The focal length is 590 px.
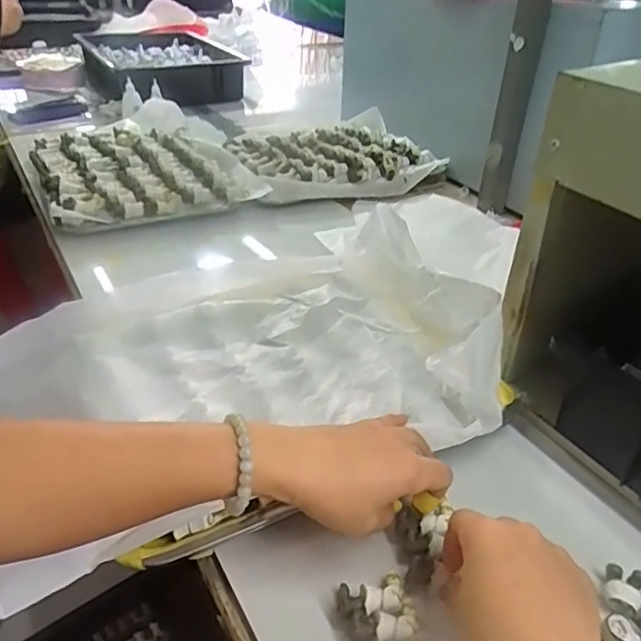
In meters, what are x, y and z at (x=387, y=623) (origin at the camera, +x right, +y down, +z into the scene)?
(0.040, 0.179, 0.348)

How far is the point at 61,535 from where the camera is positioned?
30.8cm

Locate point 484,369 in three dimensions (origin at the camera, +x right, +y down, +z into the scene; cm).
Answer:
(13.0, 3.9, 46.6)

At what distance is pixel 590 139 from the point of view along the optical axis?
0.391 metres

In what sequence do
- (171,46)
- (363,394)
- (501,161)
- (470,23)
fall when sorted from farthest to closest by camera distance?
(171,46), (470,23), (501,161), (363,394)

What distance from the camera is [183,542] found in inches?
15.35

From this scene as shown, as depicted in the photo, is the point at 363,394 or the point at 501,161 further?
the point at 501,161

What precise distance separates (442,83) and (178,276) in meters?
0.742

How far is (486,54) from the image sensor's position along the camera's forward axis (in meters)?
0.987

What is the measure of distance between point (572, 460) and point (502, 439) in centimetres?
5.5

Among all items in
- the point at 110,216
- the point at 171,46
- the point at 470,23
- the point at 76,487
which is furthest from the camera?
the point at 171,46

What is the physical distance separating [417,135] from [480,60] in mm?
222

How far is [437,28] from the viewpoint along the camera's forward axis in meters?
1.029

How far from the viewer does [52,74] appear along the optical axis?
62.07 inches

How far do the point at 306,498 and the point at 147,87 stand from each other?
1177 millimetres

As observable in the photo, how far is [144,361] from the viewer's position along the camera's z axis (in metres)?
0.521

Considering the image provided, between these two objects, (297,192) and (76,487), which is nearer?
(76,487)

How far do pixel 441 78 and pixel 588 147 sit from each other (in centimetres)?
78.5

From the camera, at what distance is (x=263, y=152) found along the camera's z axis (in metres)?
0.963

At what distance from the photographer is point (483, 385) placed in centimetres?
46.7

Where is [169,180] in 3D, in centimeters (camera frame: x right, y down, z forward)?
(-22.4, -20.8, 87.3)

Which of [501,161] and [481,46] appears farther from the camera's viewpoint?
[481,46]

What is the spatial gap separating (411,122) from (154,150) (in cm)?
52.2
